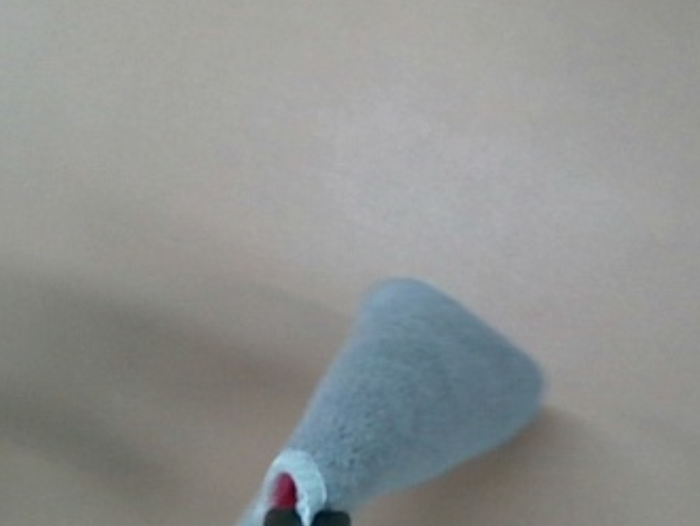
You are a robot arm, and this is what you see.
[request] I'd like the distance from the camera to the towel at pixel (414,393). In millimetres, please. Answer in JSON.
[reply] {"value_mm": 218}
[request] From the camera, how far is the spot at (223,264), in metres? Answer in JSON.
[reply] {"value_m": 0.595}
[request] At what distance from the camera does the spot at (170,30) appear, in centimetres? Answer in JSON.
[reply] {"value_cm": 62.9}
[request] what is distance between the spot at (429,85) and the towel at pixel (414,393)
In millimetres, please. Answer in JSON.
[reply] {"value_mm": 394}
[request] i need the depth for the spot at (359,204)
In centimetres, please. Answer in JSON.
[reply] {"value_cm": 57.7}
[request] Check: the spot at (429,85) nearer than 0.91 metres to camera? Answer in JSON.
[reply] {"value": true}
